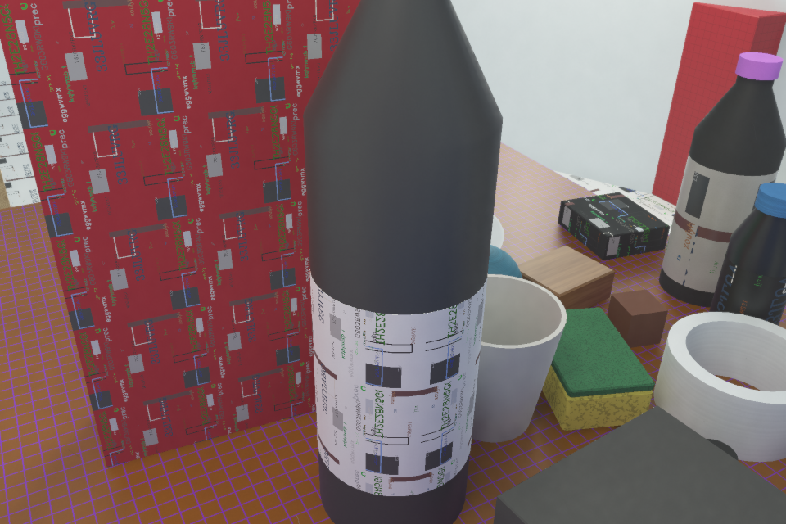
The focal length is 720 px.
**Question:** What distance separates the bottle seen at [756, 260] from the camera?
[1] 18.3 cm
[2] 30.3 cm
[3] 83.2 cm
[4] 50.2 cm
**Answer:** 4

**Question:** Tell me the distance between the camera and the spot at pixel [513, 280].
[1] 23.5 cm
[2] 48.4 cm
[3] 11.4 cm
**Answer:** 2

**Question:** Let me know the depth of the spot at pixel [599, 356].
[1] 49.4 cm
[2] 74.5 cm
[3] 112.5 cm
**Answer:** 1

